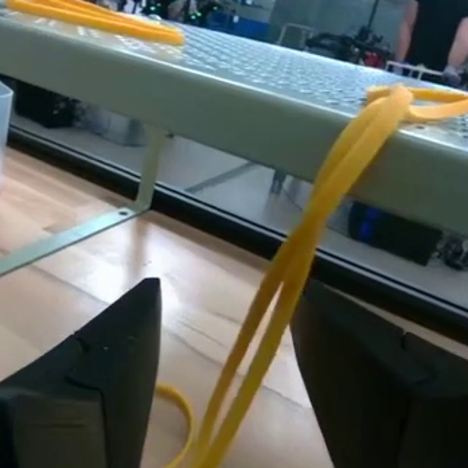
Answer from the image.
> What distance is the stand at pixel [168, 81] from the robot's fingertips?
5.4 cm in a straight line.
